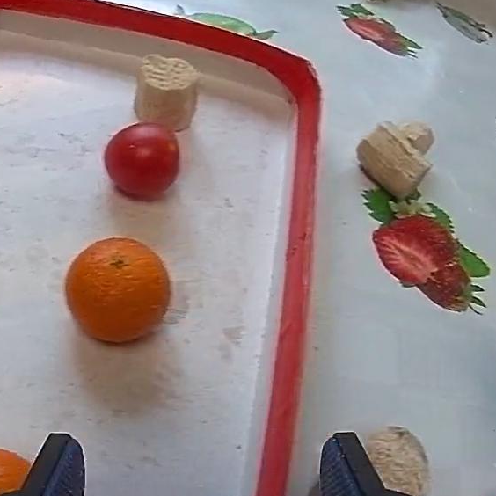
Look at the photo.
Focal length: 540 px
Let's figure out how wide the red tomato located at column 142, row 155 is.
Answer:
3.1 centimetres
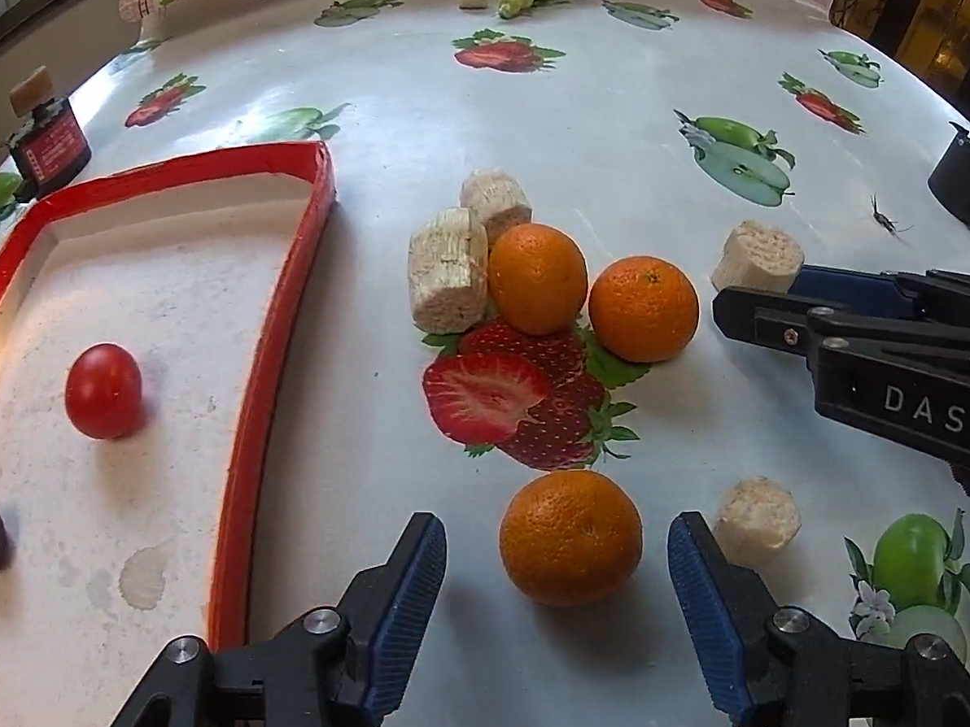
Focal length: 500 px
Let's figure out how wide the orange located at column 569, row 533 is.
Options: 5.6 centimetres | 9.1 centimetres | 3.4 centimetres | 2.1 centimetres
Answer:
3.4 centimetres
